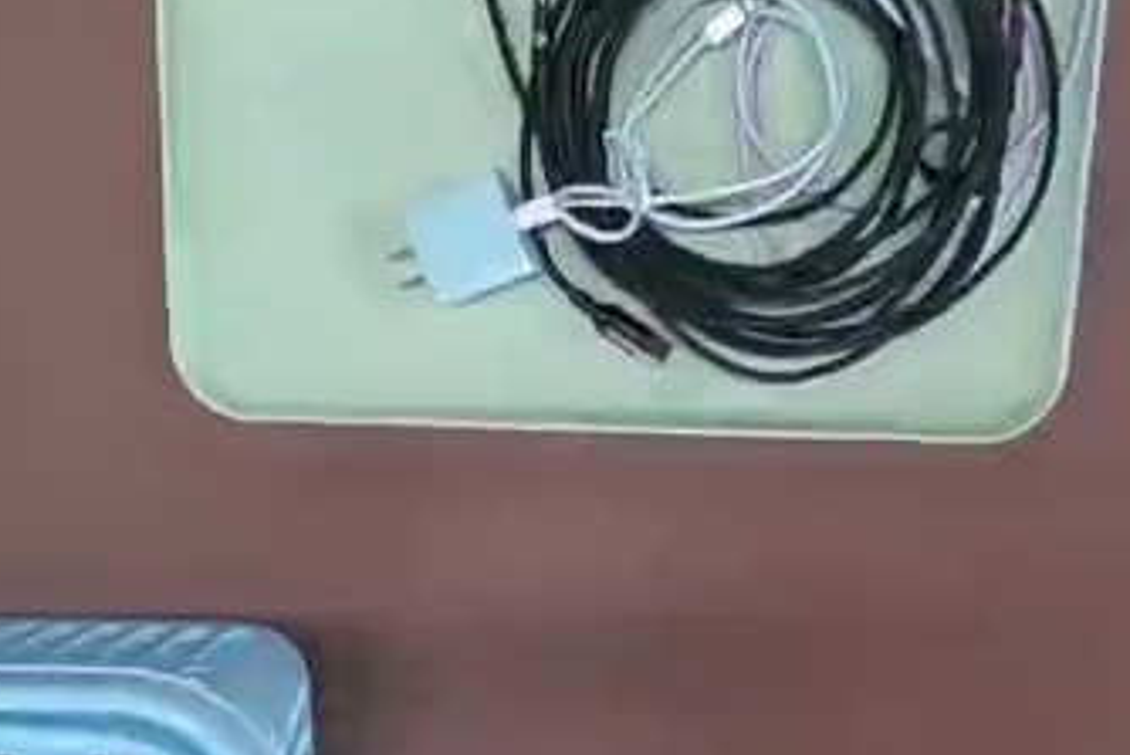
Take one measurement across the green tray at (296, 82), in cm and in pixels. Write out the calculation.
True size ≈ 37.9 cm
Edges: (162, 73), (1098, 103)
Size in the image = √((1098 − 162)² + (103 − 73)²) = 936 px
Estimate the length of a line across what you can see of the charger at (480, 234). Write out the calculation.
True size ≈ 6.1 cm
Edges: (413, 263), (547, 207)
Size in the image = √((547 − 413)² + (263 − 207)²) = 145 px
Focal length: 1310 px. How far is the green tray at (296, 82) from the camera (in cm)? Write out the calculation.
Depth = focal length × true size ÷ size in the image = 1310 × 37.9 ÷ 936 = 53.0 cm
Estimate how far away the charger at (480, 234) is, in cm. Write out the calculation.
Depth = focal length × true size ÷ size in the image = 1310 × 6.1 ÷ 145 = 55.1 cm
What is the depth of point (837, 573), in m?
0.579
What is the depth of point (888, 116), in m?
0.520
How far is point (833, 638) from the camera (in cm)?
58.6
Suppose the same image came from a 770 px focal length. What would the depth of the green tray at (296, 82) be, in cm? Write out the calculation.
Depth = focal length × true size ÷ size in the image = 770 × 37.9 ÷ 936 = 31.2 cm
